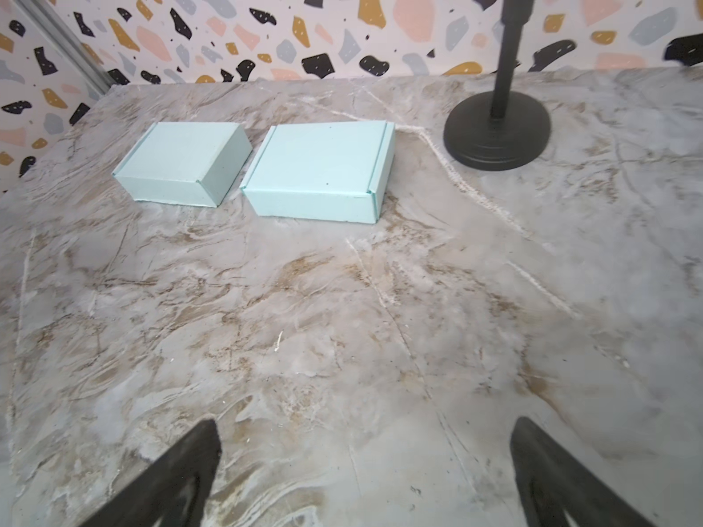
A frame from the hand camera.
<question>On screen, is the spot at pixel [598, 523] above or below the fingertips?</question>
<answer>below</answer>
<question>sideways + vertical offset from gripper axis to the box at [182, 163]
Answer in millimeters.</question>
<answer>left by 225mm, then up by 22mm</answer>
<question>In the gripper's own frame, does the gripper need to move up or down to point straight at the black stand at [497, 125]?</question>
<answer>up</answer>
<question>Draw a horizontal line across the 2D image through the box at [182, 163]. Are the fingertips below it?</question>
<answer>yes</answer>
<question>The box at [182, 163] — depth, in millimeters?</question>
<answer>380mm</answer>
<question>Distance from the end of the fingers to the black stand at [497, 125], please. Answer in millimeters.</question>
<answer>338mm</answer>
